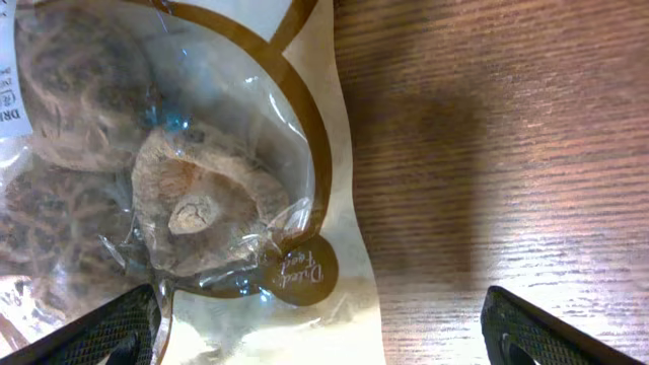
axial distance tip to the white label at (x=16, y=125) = 0.008 metres.
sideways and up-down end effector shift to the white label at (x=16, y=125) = Left: 0.077 metres, up: 0.050 metres.
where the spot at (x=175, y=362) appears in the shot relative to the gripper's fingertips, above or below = Below.
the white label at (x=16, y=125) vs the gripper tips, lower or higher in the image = Higher.
